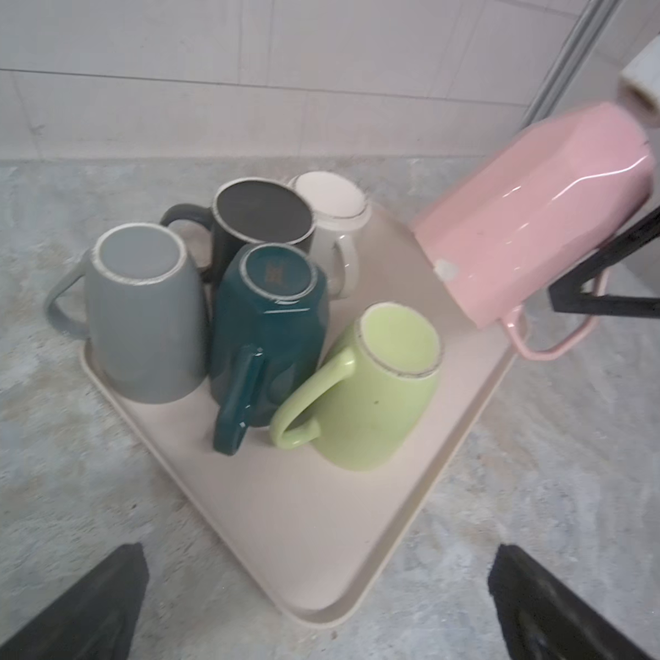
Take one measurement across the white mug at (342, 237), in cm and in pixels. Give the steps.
Real size ~ 11.1 cm
Endpoints: (323, 171), (356, 285)
Size in pixels = sqrt((356 - 323)**2 + (285 - 171)**2) = 119 px
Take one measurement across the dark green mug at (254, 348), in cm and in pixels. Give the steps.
Real size ~ 7.2 cm
Endpoints: (211, 345), (319, 354)
Size in pixels = sqrt((319 - 211)**2 + (354 - 345)**2) = 108 px
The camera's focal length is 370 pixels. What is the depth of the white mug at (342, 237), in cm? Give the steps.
Distance = focal length * real size / size in pixels = 370 * 11.1 / 119 = 34.5 cm
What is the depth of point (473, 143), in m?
0.70
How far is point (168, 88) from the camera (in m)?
0.44
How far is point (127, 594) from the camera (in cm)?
8.2
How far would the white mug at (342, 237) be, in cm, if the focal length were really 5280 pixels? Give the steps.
Distance = focal length * real size / size in pixels = 5280 * 11.1 / 119 = 492.5 cm
